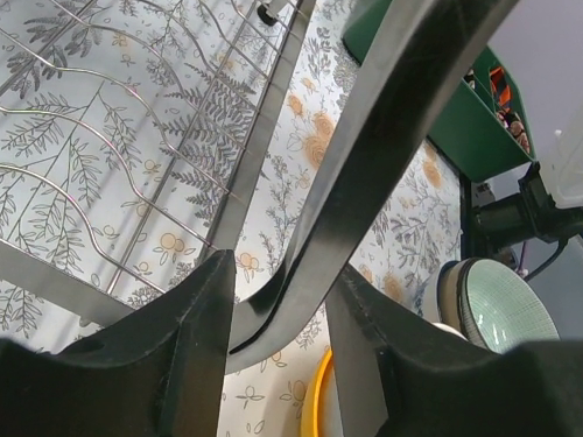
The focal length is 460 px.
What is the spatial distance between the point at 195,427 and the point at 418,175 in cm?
51.3

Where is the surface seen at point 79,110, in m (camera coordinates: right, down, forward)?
(-0.129, -0.066, 0.272)

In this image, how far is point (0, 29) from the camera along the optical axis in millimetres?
252

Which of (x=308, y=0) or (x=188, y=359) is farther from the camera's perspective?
(x=308, y=0)

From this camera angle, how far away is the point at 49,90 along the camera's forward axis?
26.3 cm

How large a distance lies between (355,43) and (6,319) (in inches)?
18.73

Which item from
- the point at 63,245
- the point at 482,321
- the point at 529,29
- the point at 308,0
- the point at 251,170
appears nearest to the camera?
the point at 63,245

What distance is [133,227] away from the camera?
0.269 metres

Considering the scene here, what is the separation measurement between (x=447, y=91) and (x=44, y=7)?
303 millimetres

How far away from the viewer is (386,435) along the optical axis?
6.2 cm

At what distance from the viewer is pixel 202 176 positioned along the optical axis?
1.053 feet

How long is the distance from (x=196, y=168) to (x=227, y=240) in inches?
2.13

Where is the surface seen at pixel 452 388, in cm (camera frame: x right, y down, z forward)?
(1.5, 1.6, 4.4)

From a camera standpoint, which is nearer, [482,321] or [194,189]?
[194,189]

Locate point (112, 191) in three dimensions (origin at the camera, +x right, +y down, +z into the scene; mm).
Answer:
(-106, -16, 267)

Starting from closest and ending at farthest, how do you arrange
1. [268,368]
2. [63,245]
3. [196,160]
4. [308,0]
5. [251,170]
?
[63,245], [268,368], [196,160], [251,170], [308,0]

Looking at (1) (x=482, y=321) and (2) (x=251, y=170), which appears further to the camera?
(1) (x=482, y=321)

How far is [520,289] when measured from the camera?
0.406 metres

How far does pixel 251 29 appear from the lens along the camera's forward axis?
1.415ft

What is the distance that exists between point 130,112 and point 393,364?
10.98 inches

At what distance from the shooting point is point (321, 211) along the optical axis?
0.287 ft

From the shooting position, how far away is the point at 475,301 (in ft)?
1.256
